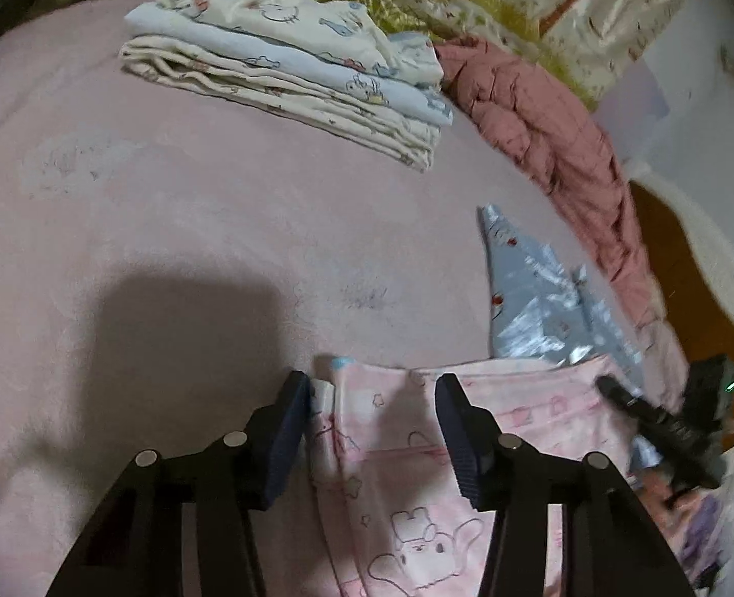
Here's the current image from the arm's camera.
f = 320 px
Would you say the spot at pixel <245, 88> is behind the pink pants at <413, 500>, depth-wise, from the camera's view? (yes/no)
yes

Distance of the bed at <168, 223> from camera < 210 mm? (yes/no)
yes

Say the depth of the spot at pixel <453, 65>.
approximately 63.2 cm

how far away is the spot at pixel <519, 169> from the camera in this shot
approximately 71.2 cm

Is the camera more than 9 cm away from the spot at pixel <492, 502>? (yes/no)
no

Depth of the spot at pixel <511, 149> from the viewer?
approximately 68.2 cm

